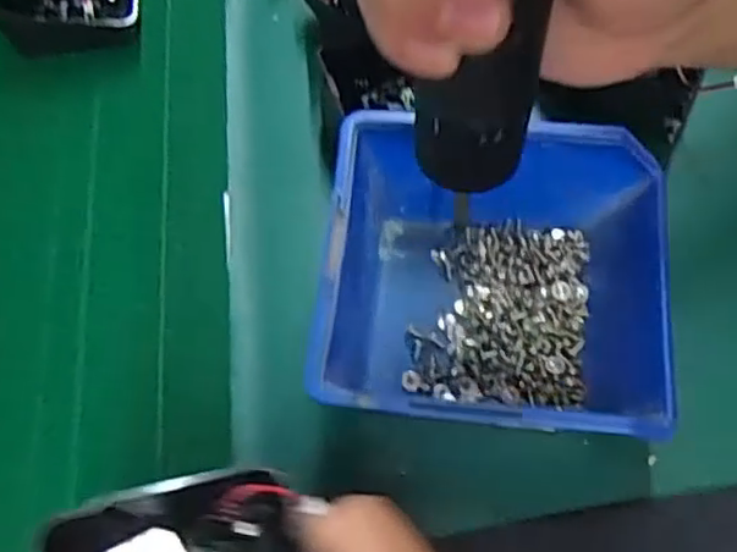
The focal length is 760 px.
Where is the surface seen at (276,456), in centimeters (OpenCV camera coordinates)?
(-3.5, 6.9, 29.1)

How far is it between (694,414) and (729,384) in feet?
0.066

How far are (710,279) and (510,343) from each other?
9.4cm

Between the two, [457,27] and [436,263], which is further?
[436,263]

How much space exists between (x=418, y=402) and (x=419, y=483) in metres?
0.062

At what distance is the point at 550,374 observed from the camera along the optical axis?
0.292 meters

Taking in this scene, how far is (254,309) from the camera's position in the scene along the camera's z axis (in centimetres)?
32.1

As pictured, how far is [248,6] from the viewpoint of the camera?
38.1 centimetres

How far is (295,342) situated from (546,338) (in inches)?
4.03

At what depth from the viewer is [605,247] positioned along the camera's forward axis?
1.004ft

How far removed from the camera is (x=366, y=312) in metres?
0.316

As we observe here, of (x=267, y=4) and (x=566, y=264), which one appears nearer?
(x=566, y=264)

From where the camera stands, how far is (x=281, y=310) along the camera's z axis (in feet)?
1.059

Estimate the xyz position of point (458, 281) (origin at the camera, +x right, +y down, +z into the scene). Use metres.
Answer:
(0.038, 0.002, 0.315)

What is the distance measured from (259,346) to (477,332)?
8.9 centimetres

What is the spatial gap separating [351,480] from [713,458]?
138 millimetres

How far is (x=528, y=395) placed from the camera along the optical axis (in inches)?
11.47

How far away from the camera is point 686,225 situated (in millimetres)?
324

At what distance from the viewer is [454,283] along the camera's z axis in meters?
0.316

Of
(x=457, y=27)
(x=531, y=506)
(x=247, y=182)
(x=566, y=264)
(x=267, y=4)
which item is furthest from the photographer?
(x=267, y=4)

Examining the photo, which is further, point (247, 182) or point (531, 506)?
point (247, 182)

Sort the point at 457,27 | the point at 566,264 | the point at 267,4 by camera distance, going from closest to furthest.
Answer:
1. the point at 457,27
2. the point at 566,264
3. the point at 267,4

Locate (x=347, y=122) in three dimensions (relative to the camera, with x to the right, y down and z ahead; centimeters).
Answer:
(-0.8, -5.6, 28.0)
